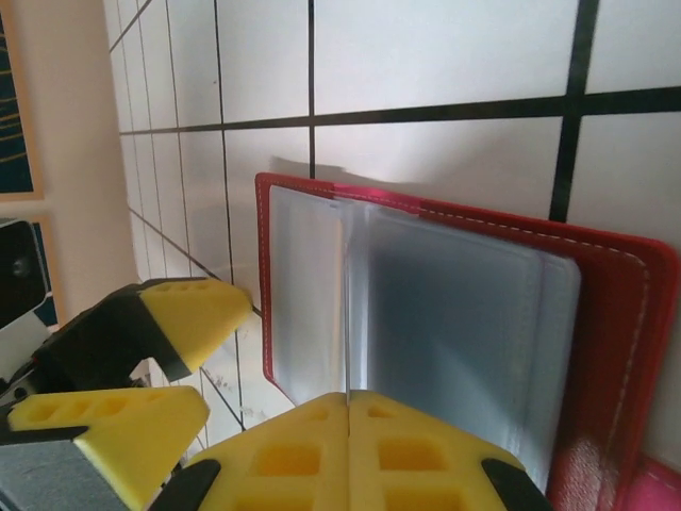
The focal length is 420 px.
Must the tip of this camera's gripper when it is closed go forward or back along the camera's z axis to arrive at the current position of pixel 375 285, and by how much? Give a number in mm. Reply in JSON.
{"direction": "forward", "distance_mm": 40}

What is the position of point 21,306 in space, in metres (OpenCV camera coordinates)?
(-0.145, 0.021, 0.189)

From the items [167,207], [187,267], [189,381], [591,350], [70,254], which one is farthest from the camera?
[70,254]

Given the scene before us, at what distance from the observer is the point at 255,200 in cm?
21.5

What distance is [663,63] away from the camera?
0.224 feet

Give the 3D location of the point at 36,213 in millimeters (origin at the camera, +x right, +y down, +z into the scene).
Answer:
(-424, -65, 581)

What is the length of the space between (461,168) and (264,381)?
0.600ft

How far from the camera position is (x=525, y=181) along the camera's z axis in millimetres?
91

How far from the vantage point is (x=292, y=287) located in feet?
0.592

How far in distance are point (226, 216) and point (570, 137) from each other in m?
0.208

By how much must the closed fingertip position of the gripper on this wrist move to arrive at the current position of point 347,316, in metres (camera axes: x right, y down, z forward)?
(0.000, -0.015, 0.052)

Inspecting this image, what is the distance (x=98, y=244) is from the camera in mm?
626

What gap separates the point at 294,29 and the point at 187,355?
185 millimetres

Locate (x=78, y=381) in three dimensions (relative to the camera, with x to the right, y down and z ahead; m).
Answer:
(-0.126, 0.059, 0.201)

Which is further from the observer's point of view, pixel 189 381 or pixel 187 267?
pixel 189 381

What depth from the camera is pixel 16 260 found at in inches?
7.31

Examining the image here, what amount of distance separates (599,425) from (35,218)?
2.286 ft

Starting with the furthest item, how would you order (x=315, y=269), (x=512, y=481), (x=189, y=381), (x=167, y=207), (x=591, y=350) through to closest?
(x=189, y=381)
(x=167, y=207)
(x=315, y=269)
(x=591, y=350)
(x=512, y=481)

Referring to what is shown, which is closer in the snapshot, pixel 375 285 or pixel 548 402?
pixel 548 402

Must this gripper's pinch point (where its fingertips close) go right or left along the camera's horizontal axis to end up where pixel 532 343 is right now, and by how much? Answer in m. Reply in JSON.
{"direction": "right", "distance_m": 0.039}

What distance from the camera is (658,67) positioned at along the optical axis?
0.069 meters

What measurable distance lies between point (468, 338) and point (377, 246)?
0.041 meters

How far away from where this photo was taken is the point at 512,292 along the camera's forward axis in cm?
9.2

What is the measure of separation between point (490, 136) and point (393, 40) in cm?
4.4

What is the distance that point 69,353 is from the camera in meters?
0.201

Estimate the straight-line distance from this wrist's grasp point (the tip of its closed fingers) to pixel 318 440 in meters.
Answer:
0.024
